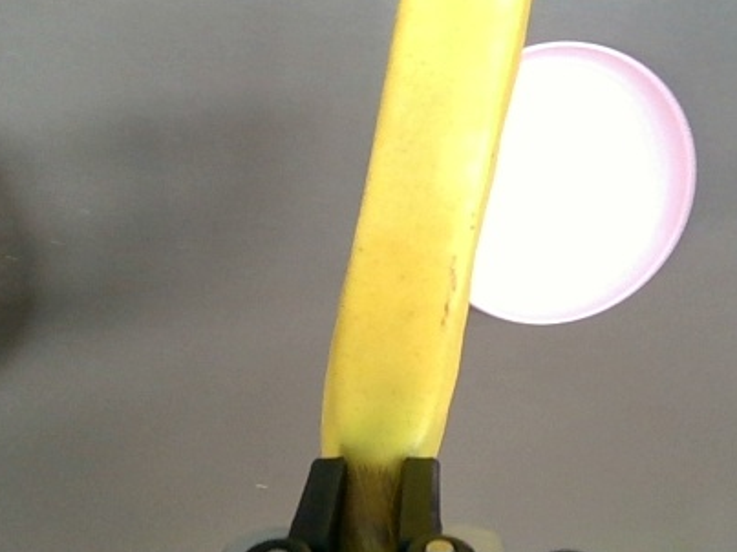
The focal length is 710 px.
Operator: Find the distance between the banana at (436, 165) and the camera. Roughly is fine. Use a full sentence.
Robot: The image puts the banana at (436, 165) at a depth of 14 cm.
Operator: Find the distance between pixel (394, 547) and the camera. Roughly is fine. Use a full sentence.
Robot: The image puts pixel (394, 547) at a depth of 15 cm.
Operator: Find the distance between the pink plate at (609, 191) and the camera. Roughly is fine. Use a full sentence.
Robot: The image puts the pink plate at (609, 191) at a depth of 49 cm.
Operator: Find the distance between pixel (322, 130) and the camera. Roughly is fine. Use a full sentence.
Robot: The image puts pixel (322, 130) at a depth of 47 cm.
Operator: Find the distance between pixel (99, 333) and the camera. Roughly is fine. Use a full sentence.
Robot: The image puts pixel (99, 333) at a depth of 51 cm.
Operator: Find the distance between pixel (289, 30) and the camera. Roughly is fine. Use a full sentence.
Robot: The image puts pixel (289, 30) at a depth of 44 cm.
Operator: the depth at pixel (116, 417)? Roughly is fine. Use a full sentence.
Robot: From the viewpoint of this photo, pixel (116, 417) is 53 cm away.
